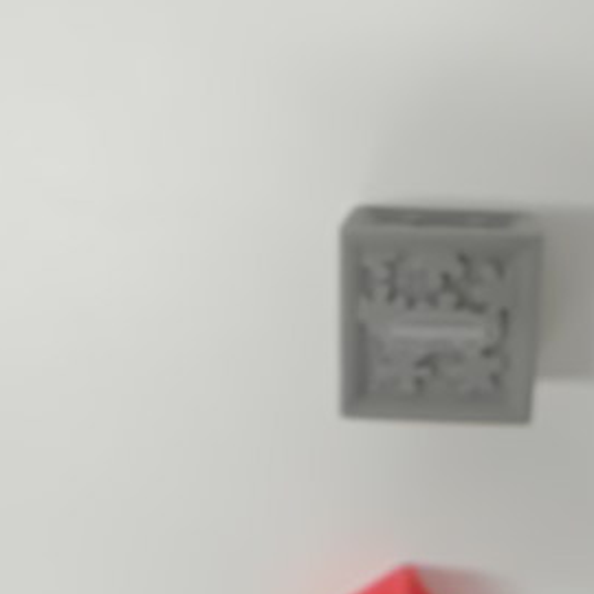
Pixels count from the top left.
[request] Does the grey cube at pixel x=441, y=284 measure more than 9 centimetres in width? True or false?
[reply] False
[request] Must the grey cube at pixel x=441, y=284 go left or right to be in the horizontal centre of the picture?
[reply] Left
